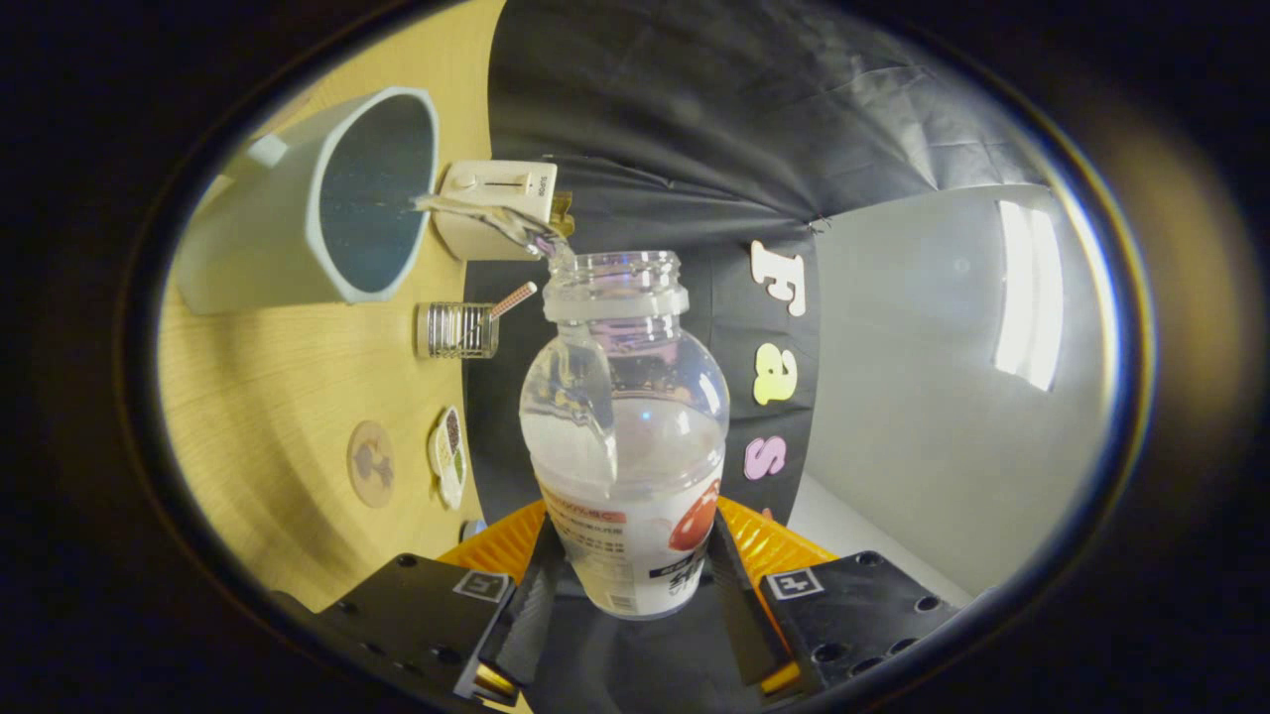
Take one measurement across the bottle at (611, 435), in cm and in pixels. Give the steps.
Actual span ≈ 5.8 cm
Edge pixels: (524, 435), (725, 435)
Apparent span = 725 - 524 = 201 px
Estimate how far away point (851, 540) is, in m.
1.239
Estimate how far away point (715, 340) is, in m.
1.021
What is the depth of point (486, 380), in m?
0.722
